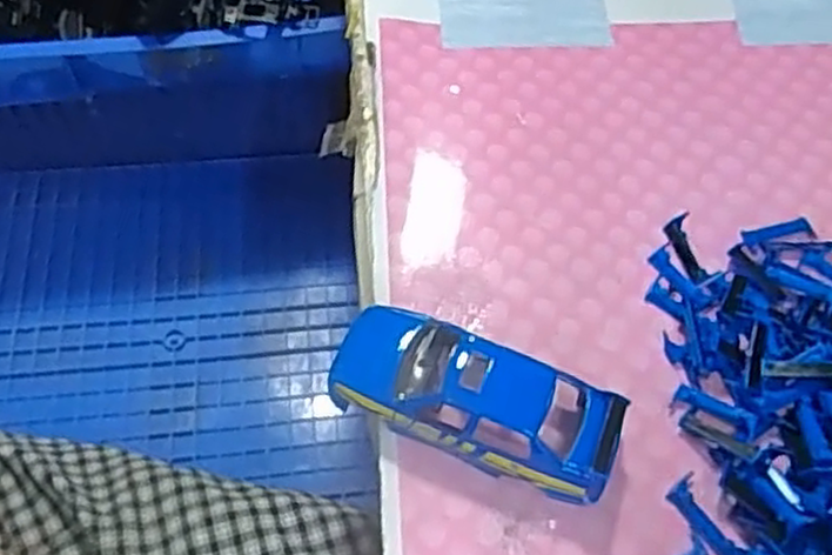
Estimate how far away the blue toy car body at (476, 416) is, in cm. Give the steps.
Edge pixels: (342, 343), (616, 460)
True size ≈ 13.3 cm
Size in pixels = √((616 − 342)² + (460 − 343)²) = 298 px
Focal length ≈ 860 px
Distance = focal length × true size ÷ size in pixels = 860 × 13.3 ÷ 298 = 38.4 cm
